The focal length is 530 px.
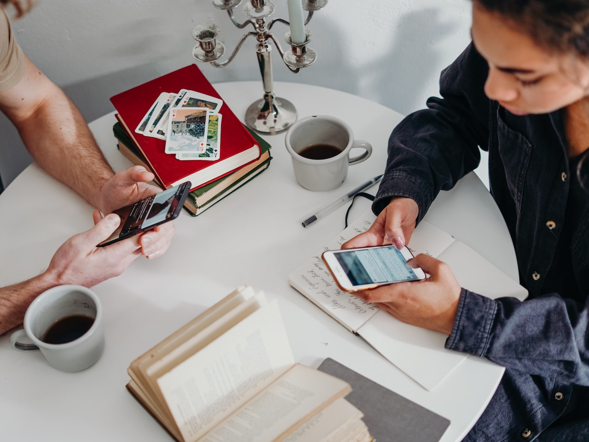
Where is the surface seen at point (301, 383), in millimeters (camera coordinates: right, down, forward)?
(11, 251, 819)

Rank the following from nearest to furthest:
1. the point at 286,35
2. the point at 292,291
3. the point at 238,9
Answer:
the point at 292,291 < the point at 286,35 < the point at 238,9

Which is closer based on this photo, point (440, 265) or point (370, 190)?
point (440, 265)

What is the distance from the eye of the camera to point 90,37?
1.49 metres

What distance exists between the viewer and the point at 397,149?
113 cm

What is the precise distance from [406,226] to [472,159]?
0.84 ft

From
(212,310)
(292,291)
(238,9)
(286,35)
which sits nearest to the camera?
(212,310)

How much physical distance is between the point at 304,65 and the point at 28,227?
69 cm

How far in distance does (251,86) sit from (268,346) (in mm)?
827

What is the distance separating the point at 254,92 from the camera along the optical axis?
55.2 inches

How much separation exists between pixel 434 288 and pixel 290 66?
60cm

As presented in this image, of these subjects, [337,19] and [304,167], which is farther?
[337,19]

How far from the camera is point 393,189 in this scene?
105 centimetres

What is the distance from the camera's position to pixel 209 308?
0.87m

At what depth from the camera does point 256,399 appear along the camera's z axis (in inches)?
32.2

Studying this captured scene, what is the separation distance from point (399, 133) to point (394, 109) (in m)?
0.60

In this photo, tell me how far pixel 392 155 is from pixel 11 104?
3.00 feet

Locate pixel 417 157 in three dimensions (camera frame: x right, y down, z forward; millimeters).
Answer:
(252, -131, 1092)

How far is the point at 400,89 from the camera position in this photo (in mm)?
1671

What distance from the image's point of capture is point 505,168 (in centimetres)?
107

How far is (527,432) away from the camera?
1032 mm

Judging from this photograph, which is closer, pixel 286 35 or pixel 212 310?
pixel 212 310

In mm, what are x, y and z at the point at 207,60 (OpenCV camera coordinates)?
(-198, -364, 1206)
